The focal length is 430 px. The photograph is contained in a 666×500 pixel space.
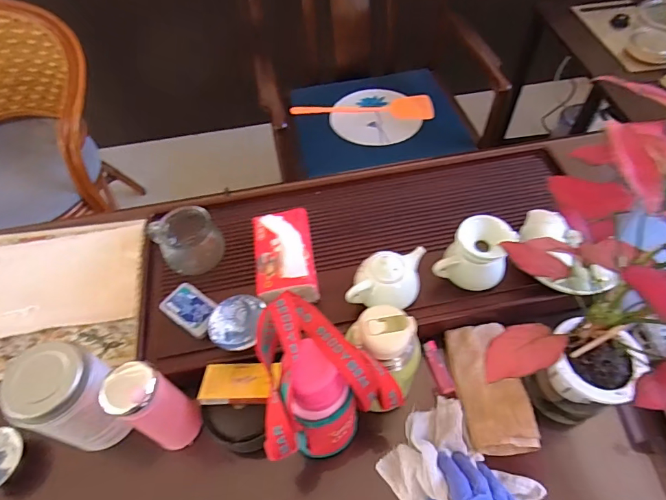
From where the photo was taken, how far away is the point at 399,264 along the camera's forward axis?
615 millimetres

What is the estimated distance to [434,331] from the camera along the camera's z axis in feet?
2.16

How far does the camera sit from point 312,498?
1.04m

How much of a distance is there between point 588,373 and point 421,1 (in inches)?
49.97

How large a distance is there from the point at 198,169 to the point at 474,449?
1971 mm

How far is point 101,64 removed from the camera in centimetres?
204.9

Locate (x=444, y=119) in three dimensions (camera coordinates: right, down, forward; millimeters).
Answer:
(346, -405, 1346)

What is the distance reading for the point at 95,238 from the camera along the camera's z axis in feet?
2.58

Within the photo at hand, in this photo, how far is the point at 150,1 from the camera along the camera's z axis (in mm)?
1978

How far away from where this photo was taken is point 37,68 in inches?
51.44

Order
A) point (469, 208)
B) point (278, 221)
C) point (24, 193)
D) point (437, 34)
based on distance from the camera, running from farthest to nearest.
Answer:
point (437, 34) > point (24, 193) > point (469, 208) > point (278, 221)

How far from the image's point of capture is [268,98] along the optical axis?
3.656 feet

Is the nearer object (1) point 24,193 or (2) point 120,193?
(1) point 24,193

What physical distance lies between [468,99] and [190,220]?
3.736 feet

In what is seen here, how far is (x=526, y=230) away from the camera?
654 mm

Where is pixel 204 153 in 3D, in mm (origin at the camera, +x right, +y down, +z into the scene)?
(-646, -488, 2186)

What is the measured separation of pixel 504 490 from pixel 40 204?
137.1 centimetres

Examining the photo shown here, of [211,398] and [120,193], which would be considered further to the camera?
[120,193]

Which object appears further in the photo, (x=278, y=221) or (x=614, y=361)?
(x=278, y=221)

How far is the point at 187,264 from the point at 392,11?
113.9 centimetres

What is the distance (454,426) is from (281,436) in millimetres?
258

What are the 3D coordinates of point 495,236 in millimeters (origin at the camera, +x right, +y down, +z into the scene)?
(228, -19, 609)

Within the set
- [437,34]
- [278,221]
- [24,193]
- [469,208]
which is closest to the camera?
[278,221]
